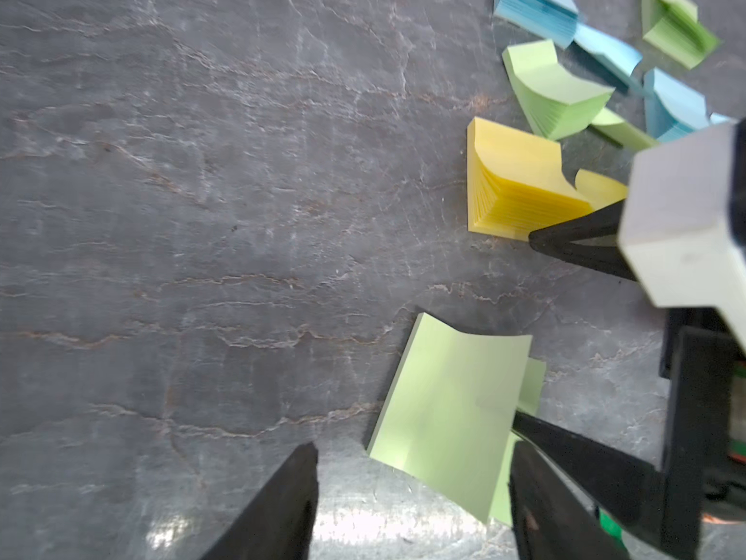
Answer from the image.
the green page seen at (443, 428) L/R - right
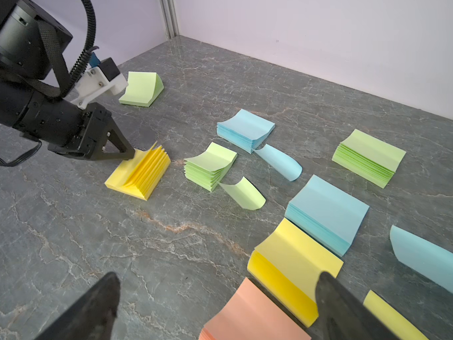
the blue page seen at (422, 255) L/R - right
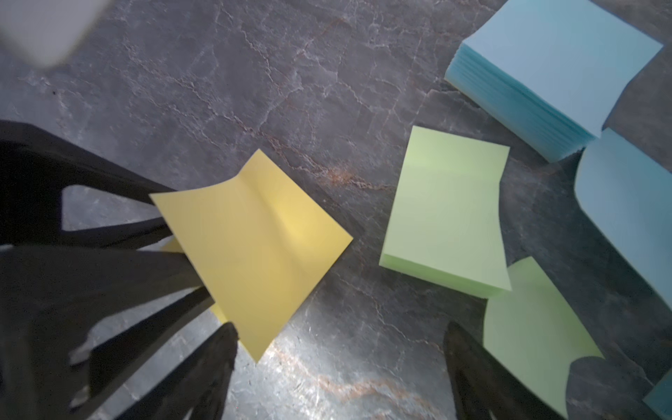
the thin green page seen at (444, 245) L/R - right
